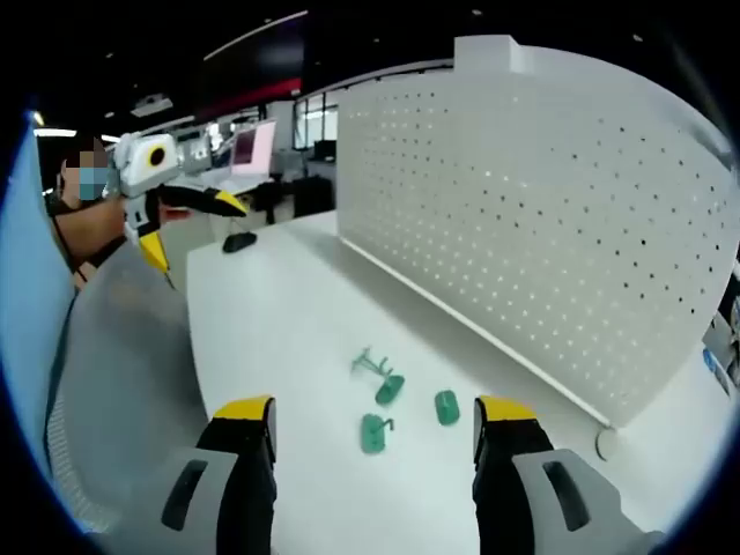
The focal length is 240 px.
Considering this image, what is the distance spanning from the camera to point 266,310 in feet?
1.229

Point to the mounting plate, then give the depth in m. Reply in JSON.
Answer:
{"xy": [544, 220], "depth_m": 0.222}

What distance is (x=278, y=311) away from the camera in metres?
0.374

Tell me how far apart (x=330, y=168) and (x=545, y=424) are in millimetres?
2735

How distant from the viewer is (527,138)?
0.197m

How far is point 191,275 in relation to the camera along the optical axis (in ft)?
1.478

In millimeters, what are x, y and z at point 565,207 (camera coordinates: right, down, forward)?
(206, -85, 194)

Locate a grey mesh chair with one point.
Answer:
[116,370]

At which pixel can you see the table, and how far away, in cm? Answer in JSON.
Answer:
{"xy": [278, 335], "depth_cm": 33.1}

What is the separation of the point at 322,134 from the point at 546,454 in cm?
587.5

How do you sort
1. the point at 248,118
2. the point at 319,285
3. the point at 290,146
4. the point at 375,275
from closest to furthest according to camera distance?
the point at 319,285
the point at 375,275
the point at 248,118
the point at 290,146

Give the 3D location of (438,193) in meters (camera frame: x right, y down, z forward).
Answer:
(0.094, -0.136, 0.332)

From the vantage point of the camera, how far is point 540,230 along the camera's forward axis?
230mm

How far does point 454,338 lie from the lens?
1.125ft

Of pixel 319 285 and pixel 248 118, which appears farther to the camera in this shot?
pixel 248 118

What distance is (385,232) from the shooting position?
459 millimetres

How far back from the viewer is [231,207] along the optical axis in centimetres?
25.1

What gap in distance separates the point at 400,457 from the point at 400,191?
1.255 feet

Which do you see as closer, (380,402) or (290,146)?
(380,402)

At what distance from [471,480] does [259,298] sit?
0.411 m
